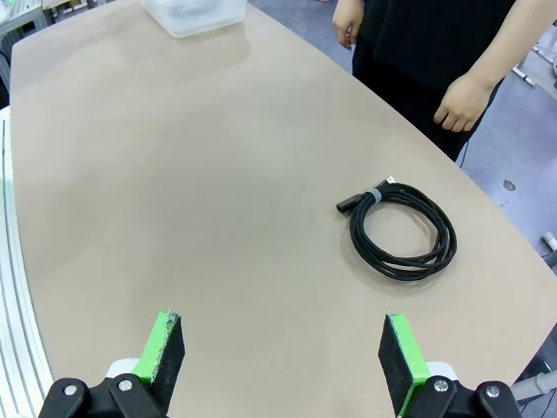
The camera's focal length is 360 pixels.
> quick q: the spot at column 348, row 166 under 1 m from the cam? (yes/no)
yes
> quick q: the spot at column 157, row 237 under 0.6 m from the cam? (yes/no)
yes
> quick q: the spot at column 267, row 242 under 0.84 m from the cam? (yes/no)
yes
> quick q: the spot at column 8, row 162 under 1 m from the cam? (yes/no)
yes
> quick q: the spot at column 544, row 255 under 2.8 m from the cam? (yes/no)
yes
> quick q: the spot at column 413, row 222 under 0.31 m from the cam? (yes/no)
no
